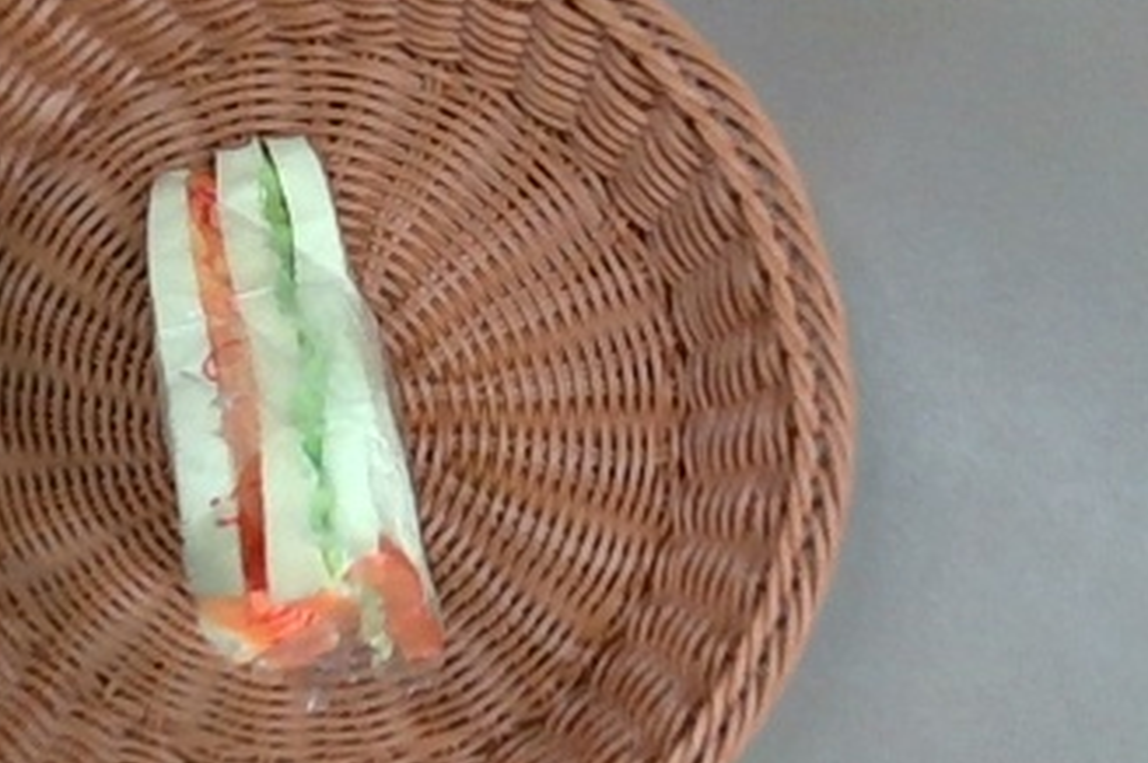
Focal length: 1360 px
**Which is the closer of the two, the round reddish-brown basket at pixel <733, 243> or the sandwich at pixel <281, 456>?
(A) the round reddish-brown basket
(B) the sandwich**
B

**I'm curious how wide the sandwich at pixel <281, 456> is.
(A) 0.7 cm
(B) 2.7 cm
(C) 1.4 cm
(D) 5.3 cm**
D

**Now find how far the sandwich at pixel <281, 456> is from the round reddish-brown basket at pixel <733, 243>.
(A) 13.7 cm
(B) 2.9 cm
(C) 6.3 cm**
A

